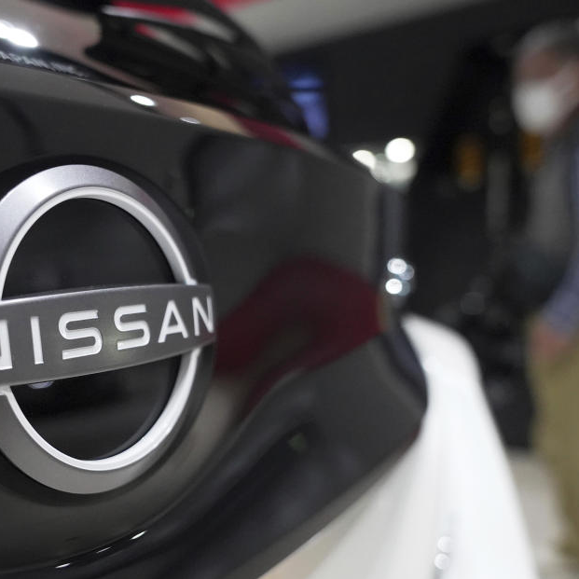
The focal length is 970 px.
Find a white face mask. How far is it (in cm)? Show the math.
Pixel: (544, 102)
Opposite edges: (518, 124), (573, 77)
Apparent size = √((573 − 518)² + (124 − 77)²) = 72 px
True size ≈ 22.3 cm
Distance = focal length × true size / apparent size = 970 × 22.3 / 72 = 300.4 cm
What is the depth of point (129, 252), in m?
1.188
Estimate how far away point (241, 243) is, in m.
1.262
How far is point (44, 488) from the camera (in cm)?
116.0
